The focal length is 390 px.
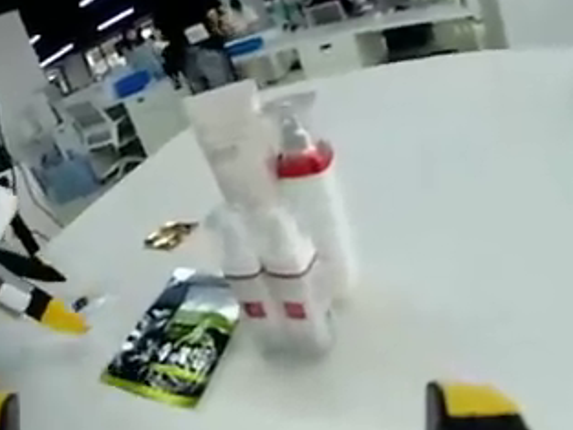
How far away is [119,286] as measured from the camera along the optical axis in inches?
16.74

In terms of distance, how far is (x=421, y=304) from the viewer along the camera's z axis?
0.919ft

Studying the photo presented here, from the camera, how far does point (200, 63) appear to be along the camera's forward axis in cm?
232.2

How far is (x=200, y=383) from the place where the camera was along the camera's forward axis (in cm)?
26.8

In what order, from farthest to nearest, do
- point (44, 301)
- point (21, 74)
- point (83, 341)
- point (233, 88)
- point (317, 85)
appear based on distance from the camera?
point (21, 74) → point (317, 85) → point (83, 341) → point (44, 301) → point (233, 88)

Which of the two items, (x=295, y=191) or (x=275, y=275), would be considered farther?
(x=295, y=191)

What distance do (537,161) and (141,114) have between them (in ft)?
9.812

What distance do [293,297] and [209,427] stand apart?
109mm

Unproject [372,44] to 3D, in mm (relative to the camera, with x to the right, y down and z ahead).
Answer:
(642, -1189, 2488)

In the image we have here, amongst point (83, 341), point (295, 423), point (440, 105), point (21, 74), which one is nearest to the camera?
point (295, 423)

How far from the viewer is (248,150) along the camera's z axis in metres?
0.266

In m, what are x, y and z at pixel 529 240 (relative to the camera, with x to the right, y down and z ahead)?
(0.221, 0.021, 0.295)

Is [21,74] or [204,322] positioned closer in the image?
[204,322]

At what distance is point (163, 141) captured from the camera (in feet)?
9.768

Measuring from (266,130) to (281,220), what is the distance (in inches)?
2.79

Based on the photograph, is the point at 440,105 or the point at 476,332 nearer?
the point at 476,332

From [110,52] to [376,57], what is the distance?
3569 mm

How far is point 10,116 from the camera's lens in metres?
3.519

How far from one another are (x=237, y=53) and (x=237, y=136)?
2643mm

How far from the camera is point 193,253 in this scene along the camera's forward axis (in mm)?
447

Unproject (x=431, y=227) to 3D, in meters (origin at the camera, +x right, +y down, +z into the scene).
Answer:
(0.142, 0.012, 0.358)

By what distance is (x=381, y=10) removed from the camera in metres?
2.975

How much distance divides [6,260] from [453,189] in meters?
0.507
